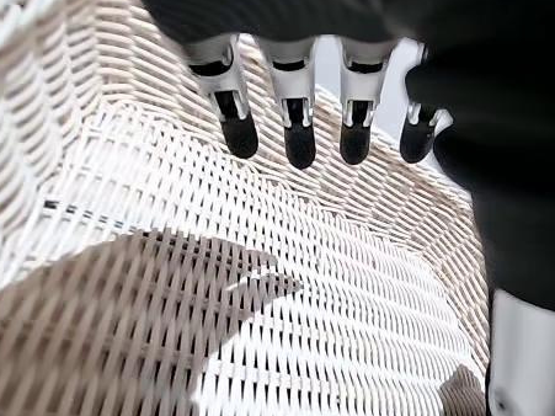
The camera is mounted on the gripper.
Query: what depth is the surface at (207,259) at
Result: 0.191 m
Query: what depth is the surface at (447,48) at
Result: 0.056 m
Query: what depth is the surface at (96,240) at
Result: 0.164 m
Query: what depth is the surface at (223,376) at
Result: 0.148 m
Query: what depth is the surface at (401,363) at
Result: 0.217 m
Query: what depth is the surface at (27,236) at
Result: 0.148 m
